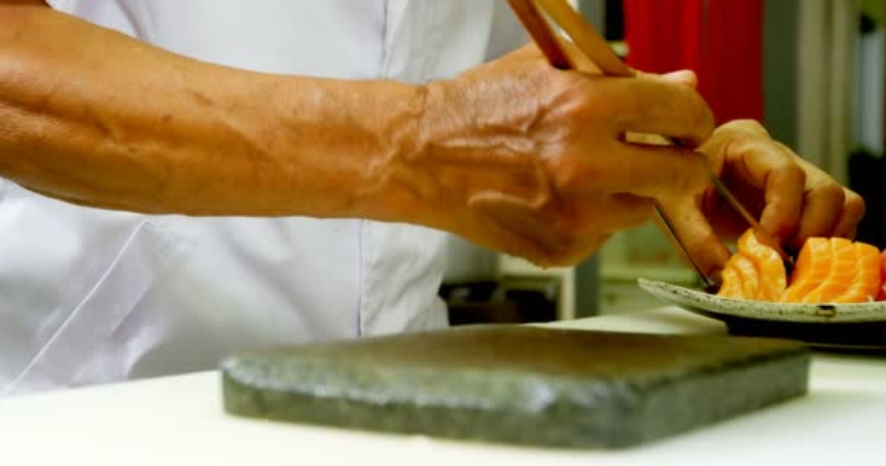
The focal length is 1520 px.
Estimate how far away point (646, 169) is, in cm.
66.1
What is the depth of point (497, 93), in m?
0.670
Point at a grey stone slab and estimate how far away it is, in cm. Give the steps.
Location: (516, 383)
Opposite edges: (223, 388), (805, 383)
Apparent size = sqrt((805 - 223)^2 + (388 - 383)^2) = 582 px
True size: about 22.0 cm
Depth = focal length * true size / apparent size = 1520 * 22.0 / 582 = 57.5 cm
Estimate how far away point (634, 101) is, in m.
0.654
